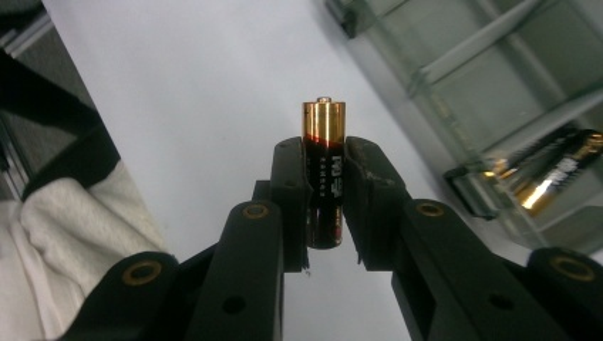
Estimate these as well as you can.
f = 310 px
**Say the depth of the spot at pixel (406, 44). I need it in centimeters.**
17.4

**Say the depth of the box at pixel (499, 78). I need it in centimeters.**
16.5

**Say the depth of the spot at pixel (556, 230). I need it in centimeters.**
15.6

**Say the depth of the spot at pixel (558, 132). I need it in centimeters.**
14.9

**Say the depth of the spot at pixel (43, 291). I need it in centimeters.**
25.7

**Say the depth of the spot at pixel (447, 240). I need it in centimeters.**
6.2

